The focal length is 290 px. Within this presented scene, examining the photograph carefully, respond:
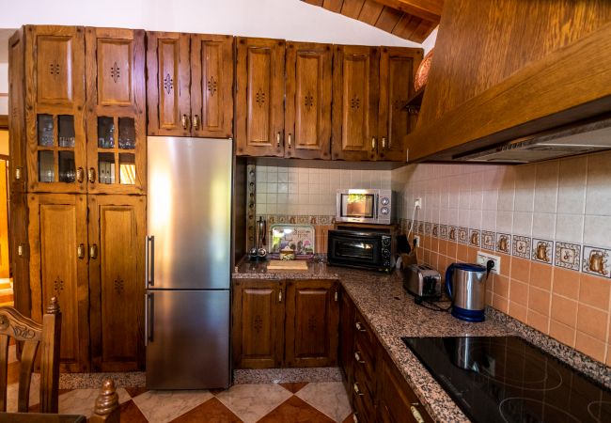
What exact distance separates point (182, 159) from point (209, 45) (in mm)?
847

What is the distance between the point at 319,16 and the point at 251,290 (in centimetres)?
231

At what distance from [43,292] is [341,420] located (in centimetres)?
226

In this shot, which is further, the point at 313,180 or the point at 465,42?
the point at 313,180

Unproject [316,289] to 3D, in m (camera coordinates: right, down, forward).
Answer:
(0.08, 0.59, 2.16)

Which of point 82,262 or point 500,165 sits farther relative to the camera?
point 82,262

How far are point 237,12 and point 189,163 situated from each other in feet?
4.55

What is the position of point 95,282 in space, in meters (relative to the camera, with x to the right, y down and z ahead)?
(-1.51, 0.51, 2.08)

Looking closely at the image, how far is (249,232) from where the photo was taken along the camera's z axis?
2656 millimetres

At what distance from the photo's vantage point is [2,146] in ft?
14.2

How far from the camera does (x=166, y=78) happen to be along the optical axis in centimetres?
207

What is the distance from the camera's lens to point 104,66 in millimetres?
2039

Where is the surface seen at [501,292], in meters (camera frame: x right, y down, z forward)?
(0.92, 0.38, 1.35)

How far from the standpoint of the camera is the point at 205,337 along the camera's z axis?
206 cm

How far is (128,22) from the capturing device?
2.32m

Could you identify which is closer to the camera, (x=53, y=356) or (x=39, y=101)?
(x=53, y=356)

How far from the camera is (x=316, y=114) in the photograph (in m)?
2.19

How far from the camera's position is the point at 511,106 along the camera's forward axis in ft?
1.93

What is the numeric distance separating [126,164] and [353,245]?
1.79m

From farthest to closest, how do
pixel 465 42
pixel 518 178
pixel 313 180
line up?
pixel 313 180 > pixel 518 178 > pixel 465 42

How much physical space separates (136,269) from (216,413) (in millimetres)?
1127

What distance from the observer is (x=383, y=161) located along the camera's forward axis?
226 centimetres

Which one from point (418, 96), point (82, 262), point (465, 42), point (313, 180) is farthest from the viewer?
point (313, 180)
